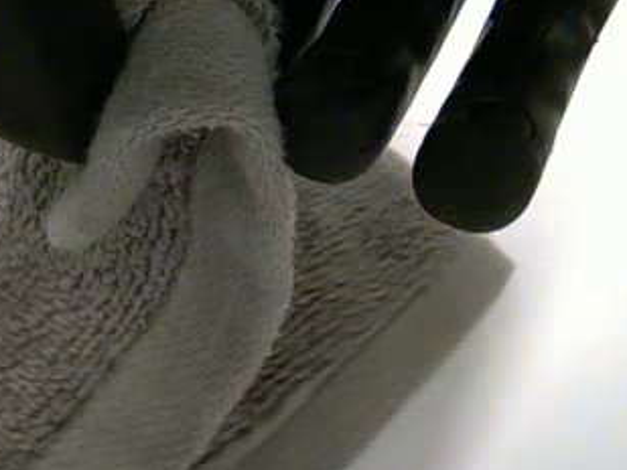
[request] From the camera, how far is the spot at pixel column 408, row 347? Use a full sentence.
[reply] In this image, the depth of the spot at pixel column 408, row 347 is roughly 0.190 m.
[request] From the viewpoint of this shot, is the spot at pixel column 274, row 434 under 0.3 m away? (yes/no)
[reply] yes
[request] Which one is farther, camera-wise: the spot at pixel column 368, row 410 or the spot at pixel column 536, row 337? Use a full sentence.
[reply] Of the spot at pixel column 368, row 410 and the spot at pixel column 536, row 337, the one sitting further away is the spot at pixel column 536, row 337.
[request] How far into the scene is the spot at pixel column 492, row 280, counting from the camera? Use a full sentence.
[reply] In camera coordinates, the spot at pixel column 492, row 280 has a depth of 0.215 m.
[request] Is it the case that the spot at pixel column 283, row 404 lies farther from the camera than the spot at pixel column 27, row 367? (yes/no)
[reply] yes
